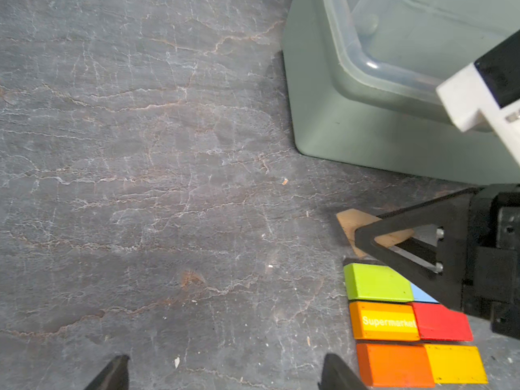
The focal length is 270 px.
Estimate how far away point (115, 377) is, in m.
0.086
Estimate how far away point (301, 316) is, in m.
0.237
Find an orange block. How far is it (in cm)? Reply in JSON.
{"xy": [394, 365], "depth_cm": 22.5}
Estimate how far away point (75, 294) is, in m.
0.203
